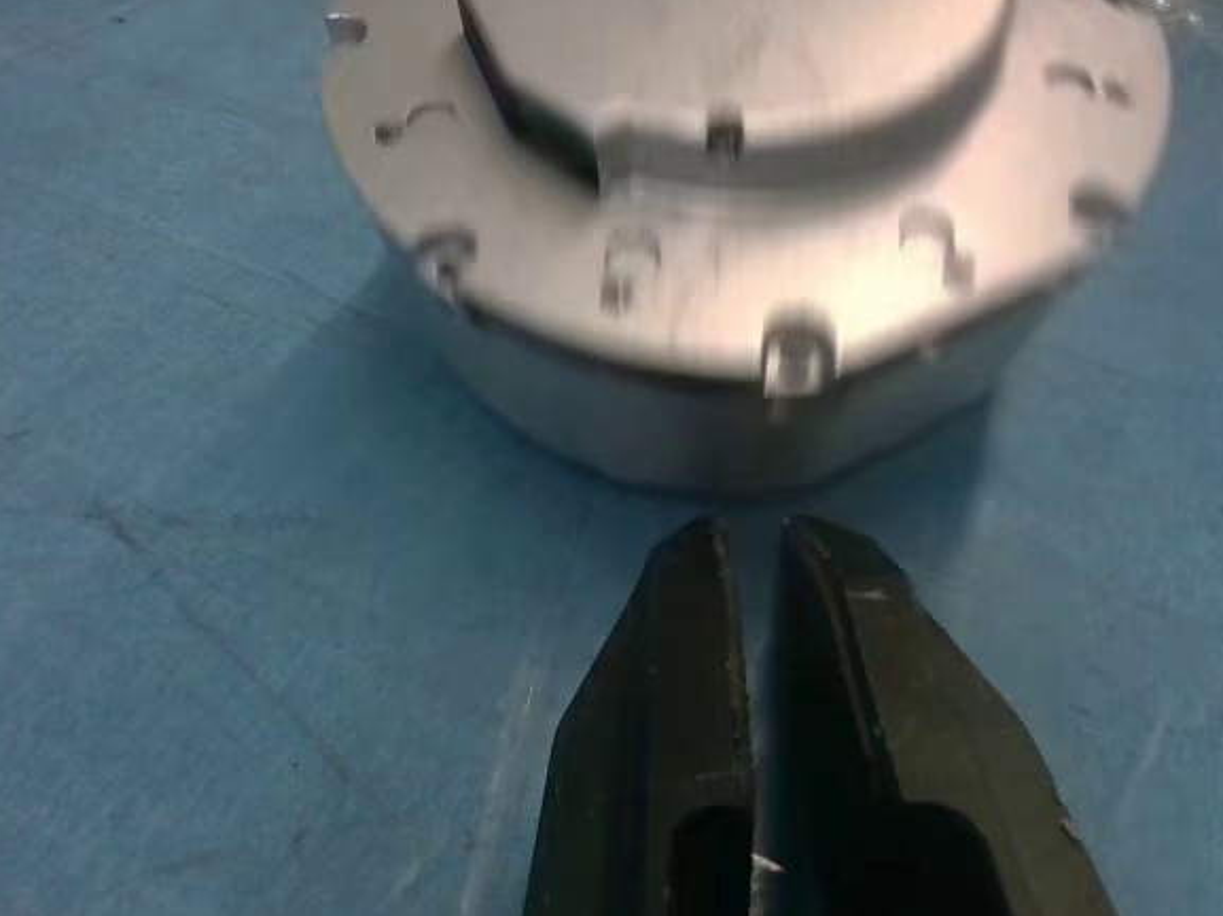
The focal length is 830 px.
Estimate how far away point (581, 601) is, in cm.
9.8
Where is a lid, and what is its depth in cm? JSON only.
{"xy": [730, 45], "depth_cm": 7.9}
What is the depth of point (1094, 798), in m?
0.087
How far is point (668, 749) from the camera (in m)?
0.062
